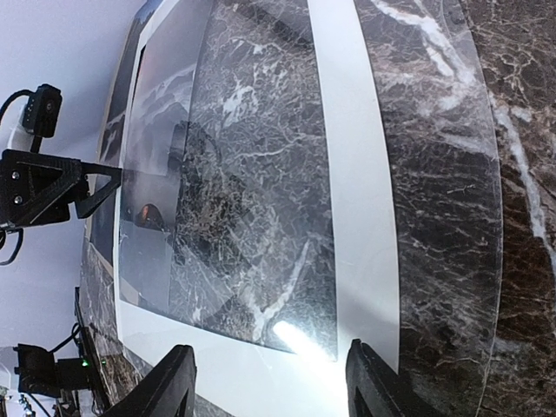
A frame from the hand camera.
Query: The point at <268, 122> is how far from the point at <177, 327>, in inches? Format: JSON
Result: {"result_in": 5.9}
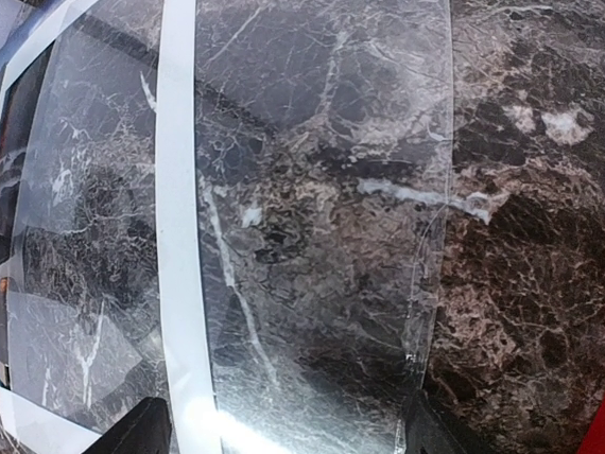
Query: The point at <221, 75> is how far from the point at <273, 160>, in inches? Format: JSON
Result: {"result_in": 2.0}
